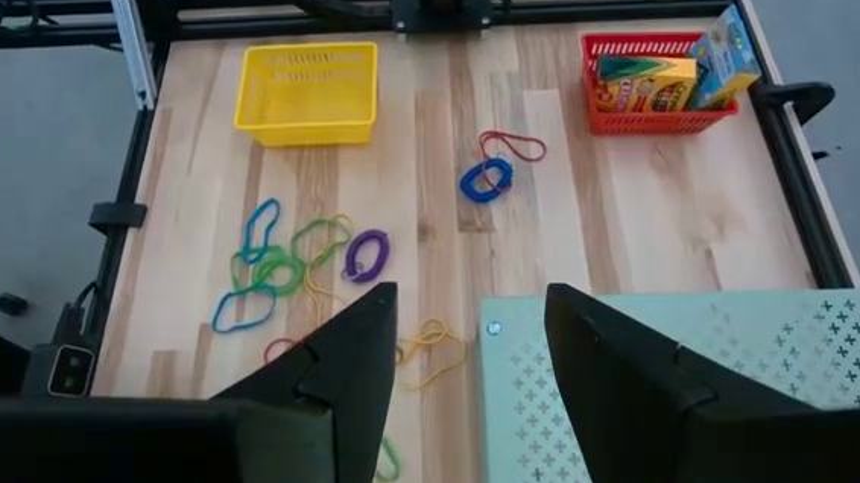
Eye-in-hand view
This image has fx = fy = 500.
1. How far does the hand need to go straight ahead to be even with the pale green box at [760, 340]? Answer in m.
0.194 m.
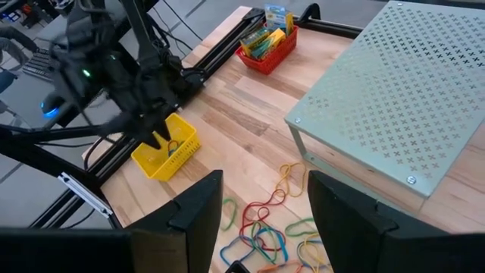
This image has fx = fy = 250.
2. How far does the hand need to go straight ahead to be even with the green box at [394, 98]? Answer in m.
0.250 m.
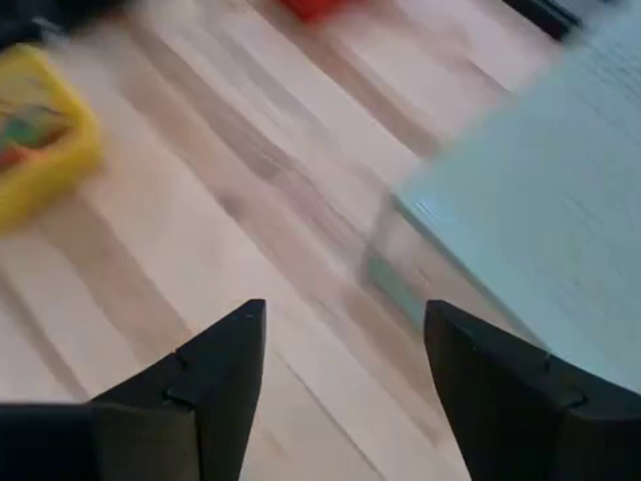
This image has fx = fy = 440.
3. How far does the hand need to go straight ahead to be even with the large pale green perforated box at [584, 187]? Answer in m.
0.155 m.
